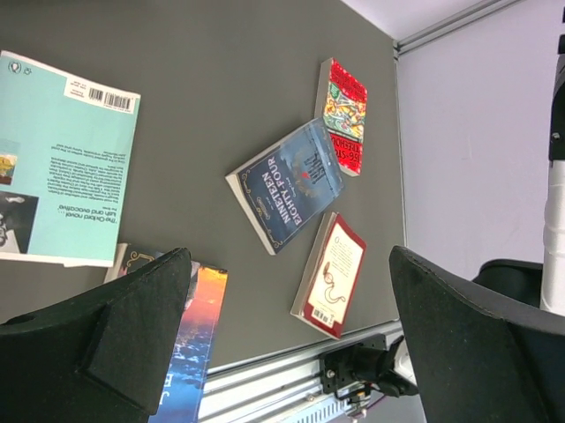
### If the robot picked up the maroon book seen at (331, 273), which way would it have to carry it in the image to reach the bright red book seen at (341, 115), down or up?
up

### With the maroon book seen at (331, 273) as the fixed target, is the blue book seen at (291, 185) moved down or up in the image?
down

